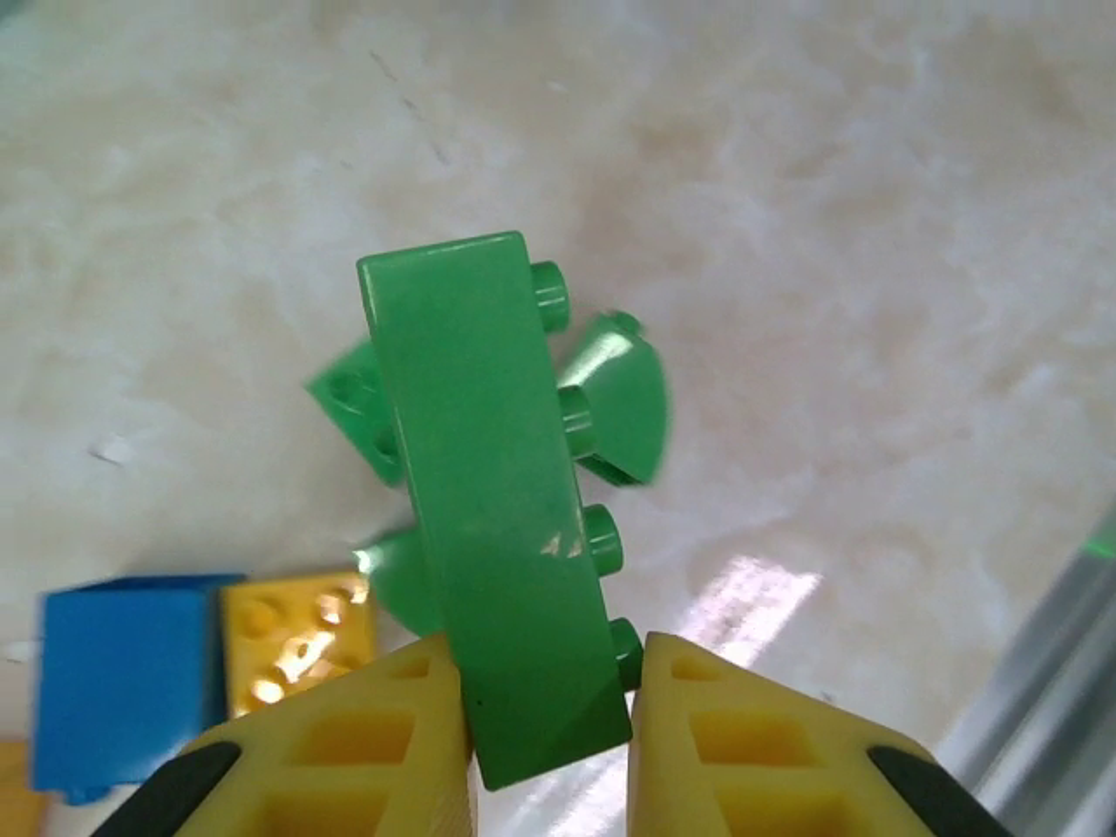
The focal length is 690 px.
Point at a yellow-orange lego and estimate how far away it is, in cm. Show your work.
Location: (300, 632)
Edges: (226, 651), (373, 634)
Size in pixels = √((373 − 226)² + (651 − 634)²) = 148 px
Physical size ≈ 3.2 cm
Distance = focal length × physical size / size in pixels = 690 × 3.2 / 148 = 14.9 cm
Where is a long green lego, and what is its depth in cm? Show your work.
Location: (462, 313)
Edges: (453, 243), (564, 765)
Size in pixels = √((564 − 453)² + (765 − 243)²) = 534 px
Physical size ≈ 6.5 cm
Distance = focal length × physical size / size in pixels = 690 × 6.5 / 534 = 8.4 cm
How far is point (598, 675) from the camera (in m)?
0.084
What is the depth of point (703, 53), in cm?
20.6
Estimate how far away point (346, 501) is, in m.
0.178
